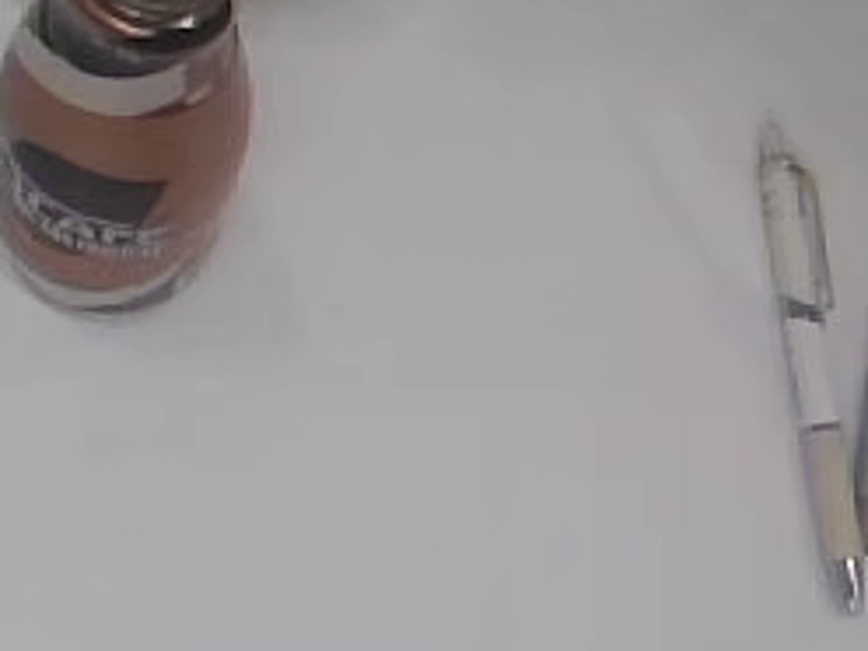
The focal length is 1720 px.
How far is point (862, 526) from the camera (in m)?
0.495
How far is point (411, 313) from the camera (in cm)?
48.2
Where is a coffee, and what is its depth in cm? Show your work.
Position in the image: (124, 96)
Endpoints: (5, 57), (243, 57)
Apparent size = 243 - 5 = 238 px
Physical size ≈ 5.2 cm
Depth = focal length * physical size / apparent size = 1720 * 5.2 / 238 = 37.6 cm
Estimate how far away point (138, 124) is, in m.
0.361
